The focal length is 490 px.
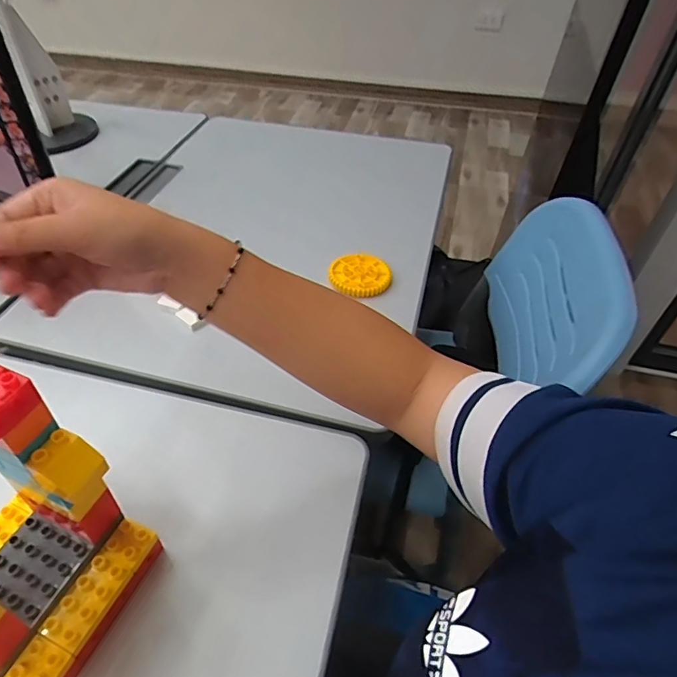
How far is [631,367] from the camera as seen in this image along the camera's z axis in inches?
48.51

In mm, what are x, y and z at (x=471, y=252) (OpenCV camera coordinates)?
(444, -286, 1743)

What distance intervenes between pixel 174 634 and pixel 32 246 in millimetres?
292

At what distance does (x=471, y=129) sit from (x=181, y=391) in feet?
7.10

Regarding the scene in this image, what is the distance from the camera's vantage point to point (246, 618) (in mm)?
362

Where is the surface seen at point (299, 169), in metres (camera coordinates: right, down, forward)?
(-0.078, -0.325, 0.978)

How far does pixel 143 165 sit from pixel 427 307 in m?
0.76

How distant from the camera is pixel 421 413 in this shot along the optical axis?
367 mm

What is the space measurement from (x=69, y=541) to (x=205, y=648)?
13.1 centimetres

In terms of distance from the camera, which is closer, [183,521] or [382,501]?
[183,521]

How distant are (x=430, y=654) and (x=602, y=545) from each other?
0.333ft

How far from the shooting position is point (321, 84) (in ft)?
8.50

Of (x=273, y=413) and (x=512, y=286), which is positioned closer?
(x=273, y=413)

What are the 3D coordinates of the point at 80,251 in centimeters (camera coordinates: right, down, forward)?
(-14.9, -5.0, 27.7)

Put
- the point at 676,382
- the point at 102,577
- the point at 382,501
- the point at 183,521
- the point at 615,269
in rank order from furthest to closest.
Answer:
1. the point at 676,382
2. the point at 382,501
3. the point at 615,269
4. the point at 183,521
5. the point at 102,577

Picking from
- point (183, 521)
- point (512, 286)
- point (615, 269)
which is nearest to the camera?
point (183, 521)

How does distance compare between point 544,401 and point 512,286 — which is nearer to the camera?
point 544,401

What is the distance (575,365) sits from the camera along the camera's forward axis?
22.12 inches

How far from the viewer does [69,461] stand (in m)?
0.30

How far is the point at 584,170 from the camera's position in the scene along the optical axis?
1052 mm

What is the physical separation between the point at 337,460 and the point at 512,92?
76.08 inches

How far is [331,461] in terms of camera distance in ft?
1.47

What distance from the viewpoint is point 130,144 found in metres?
0.91
